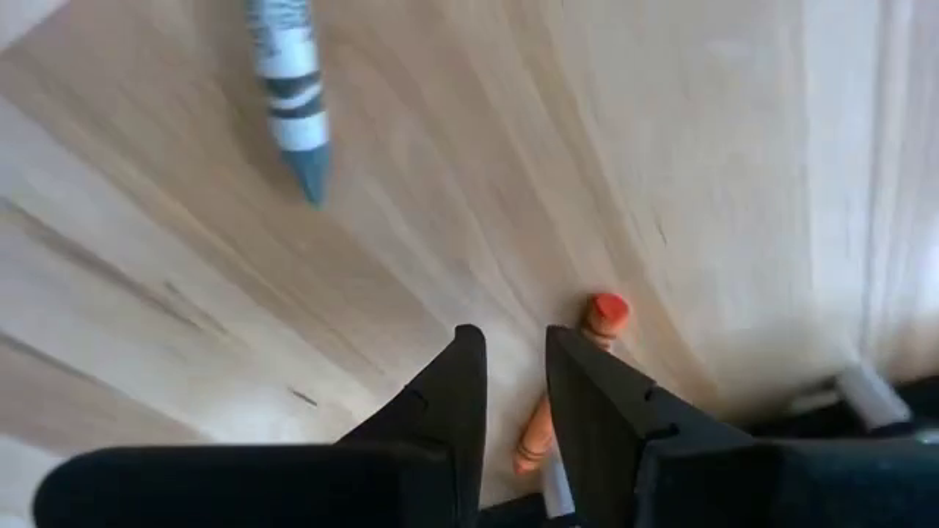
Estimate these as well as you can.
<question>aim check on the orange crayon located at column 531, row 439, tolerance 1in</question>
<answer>no</answer>
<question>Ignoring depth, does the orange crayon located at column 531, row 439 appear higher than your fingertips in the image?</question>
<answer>no</answer>
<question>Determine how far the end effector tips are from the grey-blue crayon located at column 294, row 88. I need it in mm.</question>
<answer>70mm</answer>
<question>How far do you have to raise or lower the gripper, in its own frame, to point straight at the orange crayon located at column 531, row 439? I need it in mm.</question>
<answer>down: 56mm</answer>
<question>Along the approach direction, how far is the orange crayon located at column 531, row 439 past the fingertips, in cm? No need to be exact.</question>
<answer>3cm</answer>
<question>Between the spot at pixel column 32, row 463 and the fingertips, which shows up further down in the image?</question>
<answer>the spot at pixel column 32, row 463</answer>
